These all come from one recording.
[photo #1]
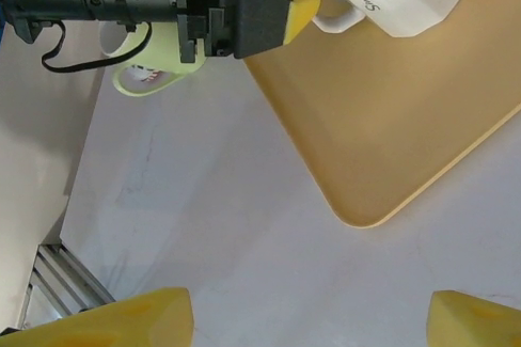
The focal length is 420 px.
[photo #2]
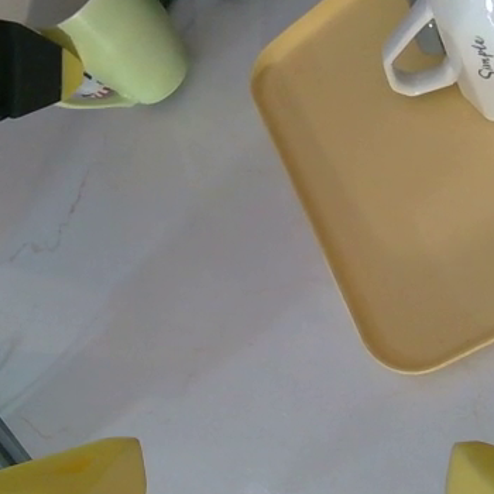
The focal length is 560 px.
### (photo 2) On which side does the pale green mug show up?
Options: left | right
left

